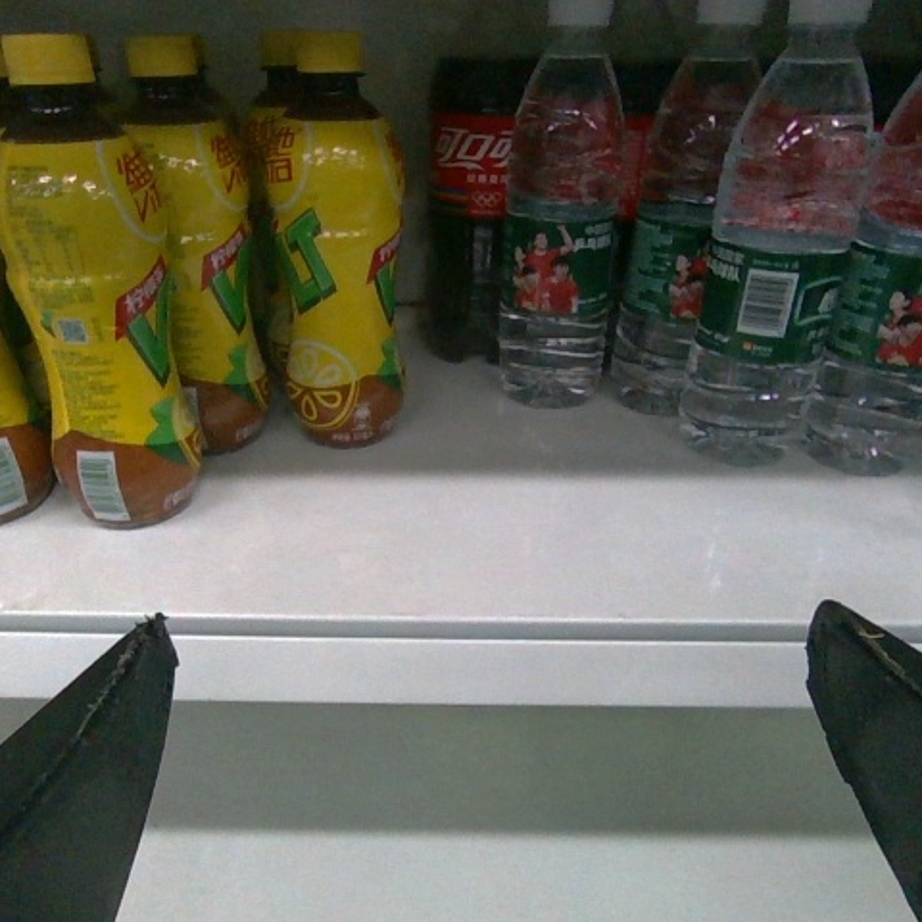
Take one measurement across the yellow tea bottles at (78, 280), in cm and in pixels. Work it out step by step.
Real size ~ 6.1 cm
Endpoints: (16, 297), (167, 257)
Apparent size = sqrt((167 - 16)**2 + (297 - 257)**2) = 156 px
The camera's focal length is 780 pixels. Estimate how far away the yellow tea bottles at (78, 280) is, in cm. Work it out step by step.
Depth = focal length * real size / apparent size = 780 * 6.1 / 156 = 30.5 cm
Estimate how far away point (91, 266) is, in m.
0.297
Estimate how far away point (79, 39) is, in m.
0.275
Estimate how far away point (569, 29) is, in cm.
39.3
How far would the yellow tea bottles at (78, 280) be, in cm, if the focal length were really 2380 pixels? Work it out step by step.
Depth = focal length * real size / apparent size = 2380 * 6.1 / 156 = 93.1 cm
